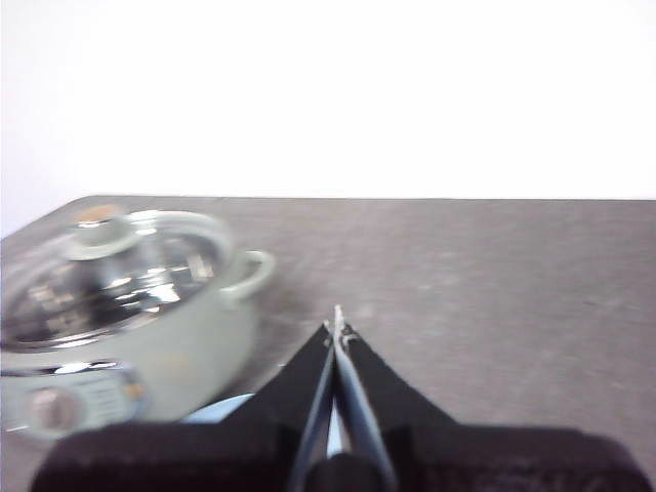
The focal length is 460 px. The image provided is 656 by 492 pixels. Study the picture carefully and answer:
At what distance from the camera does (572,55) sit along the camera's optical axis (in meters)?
0.636

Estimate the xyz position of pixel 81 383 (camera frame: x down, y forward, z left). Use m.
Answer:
(0.107, 0.357, 0.196)

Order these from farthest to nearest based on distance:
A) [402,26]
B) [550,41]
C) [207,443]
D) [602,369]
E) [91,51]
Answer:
[91,51], [402,26], [550,41], [602,369], [207,443]

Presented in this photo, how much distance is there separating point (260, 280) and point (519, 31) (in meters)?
0.507

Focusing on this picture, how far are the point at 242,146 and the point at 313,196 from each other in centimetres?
16.3

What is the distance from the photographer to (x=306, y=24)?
0.726m

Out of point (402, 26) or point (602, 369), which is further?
point (402, 26)

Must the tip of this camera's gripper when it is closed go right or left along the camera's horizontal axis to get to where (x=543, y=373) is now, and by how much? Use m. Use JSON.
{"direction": "right", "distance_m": 0.196}

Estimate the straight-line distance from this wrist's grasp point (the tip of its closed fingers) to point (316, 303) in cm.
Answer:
45.6

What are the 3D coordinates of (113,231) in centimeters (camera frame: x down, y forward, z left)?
(-1.2, 42.3, 20.3)

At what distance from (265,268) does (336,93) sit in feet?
1.419

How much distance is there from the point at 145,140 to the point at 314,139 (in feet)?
1.185

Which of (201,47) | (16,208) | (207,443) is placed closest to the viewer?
(207,443)

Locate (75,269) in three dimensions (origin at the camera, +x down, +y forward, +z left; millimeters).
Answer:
(27, 514, 288)

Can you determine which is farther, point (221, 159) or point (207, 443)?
point (221, 159)

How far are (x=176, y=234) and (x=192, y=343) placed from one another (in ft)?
0.583

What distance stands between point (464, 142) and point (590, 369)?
42.0 cm

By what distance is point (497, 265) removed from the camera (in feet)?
1.973

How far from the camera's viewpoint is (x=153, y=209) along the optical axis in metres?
0.938

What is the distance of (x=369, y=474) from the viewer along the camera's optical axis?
0.262 feet

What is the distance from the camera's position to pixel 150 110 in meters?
0.890

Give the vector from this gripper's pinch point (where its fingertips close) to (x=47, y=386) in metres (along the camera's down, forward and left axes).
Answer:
(0.084, 0.222, 0.221)

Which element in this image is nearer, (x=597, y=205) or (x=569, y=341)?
(x=569, y=341)

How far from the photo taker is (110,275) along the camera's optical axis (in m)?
0.533

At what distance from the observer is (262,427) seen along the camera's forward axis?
0.057m

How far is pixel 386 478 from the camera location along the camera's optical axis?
0.072 metres

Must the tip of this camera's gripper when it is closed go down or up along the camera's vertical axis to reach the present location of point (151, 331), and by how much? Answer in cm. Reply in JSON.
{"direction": "down", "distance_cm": 4.4}
